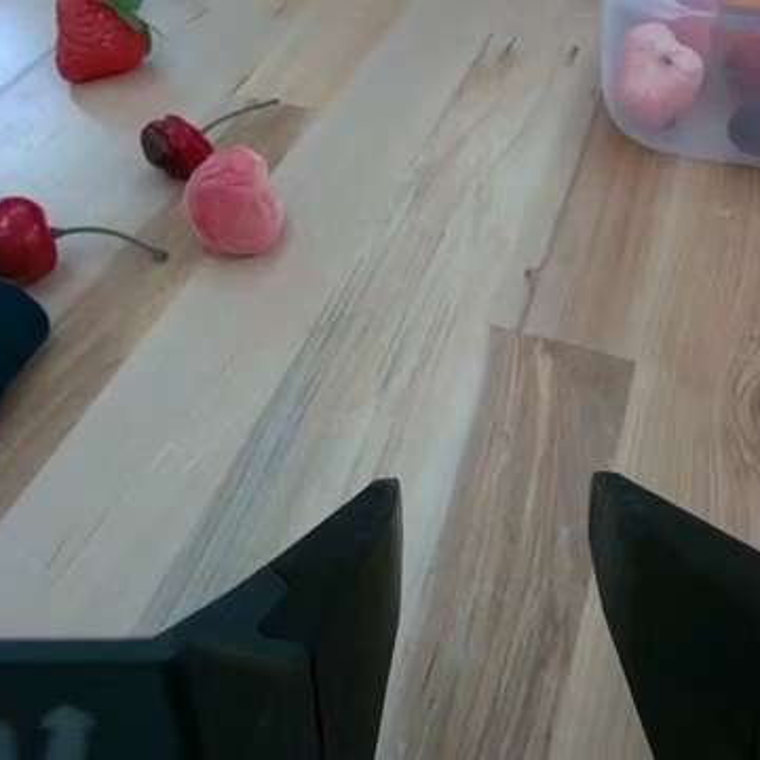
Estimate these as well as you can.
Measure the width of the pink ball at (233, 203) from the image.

2.6 centimetres

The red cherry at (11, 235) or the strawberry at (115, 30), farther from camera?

The strawberry

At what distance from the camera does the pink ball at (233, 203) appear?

19.7 centimetres

